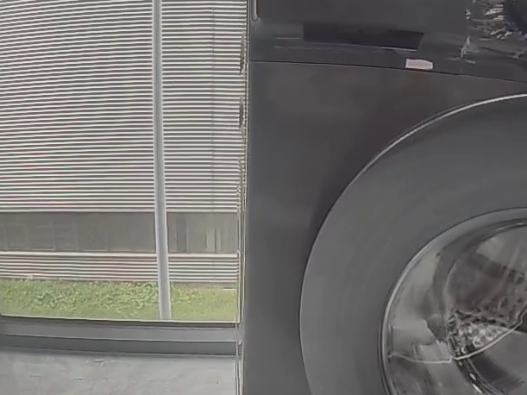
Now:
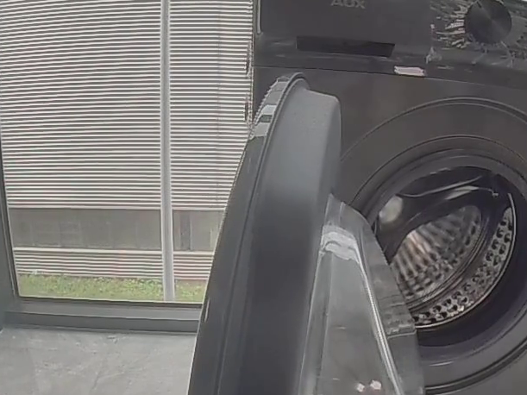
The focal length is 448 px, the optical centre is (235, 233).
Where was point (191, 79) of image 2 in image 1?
[183, 81]
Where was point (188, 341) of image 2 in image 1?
[180, 365]
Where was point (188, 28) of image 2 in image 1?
[180, 28]
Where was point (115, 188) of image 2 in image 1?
[100, 200]
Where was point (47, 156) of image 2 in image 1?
[27, 166]
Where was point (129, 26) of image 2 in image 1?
[113, 23]
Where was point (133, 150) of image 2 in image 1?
[119, 158]
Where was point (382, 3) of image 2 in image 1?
out of view
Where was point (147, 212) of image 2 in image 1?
[135, 225]
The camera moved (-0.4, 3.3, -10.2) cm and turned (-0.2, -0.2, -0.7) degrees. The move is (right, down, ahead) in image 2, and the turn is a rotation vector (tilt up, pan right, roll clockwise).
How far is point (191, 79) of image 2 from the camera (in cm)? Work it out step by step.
Same point in image 1: (183, 81)
Lens distortion: too large to triangulate
Depth by eye: about 114.2 cm
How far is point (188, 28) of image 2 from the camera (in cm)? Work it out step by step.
Same point in image 1: (180, 28)
Lens distortion: too large to triangulate
Depth by eye: about 109.9 cm
